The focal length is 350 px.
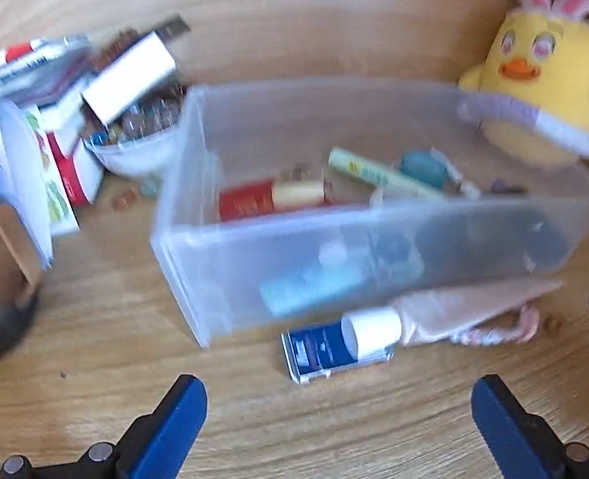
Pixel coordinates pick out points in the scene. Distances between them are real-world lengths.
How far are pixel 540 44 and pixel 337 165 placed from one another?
228 millimetres

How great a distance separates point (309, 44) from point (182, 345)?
0.290 m

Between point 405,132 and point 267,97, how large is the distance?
0.123 m

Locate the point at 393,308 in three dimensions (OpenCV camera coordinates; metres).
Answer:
(0.047, 0.033, 0.160)

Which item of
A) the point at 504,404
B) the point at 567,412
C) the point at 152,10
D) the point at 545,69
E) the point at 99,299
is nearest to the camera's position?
the point at 504,404

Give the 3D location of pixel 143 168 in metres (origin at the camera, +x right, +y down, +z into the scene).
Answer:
(-0.120, -0.058, 0.257)

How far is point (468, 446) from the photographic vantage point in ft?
0.424

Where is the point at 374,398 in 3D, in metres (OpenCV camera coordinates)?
(0.037, 0.076, 0.152)

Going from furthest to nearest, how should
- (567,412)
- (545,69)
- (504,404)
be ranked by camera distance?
(545,69) → (567,412) → (504,404)

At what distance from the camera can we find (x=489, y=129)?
0.276 metres

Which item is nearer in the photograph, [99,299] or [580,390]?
[580,390]

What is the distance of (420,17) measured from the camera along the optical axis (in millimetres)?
301

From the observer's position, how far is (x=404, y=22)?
0.303 metres

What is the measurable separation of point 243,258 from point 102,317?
11.9cm

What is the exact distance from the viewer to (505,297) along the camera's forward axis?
17.3cm

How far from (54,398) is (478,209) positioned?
0.242 m

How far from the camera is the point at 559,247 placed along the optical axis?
0.180 metres

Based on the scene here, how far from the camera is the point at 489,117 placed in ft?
0.887

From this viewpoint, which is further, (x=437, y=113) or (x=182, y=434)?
(x=437, y=113)

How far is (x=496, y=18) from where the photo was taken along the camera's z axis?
300 millimetres

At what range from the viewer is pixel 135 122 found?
237mm

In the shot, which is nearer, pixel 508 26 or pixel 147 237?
pixel 147 237

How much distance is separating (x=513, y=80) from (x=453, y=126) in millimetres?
80
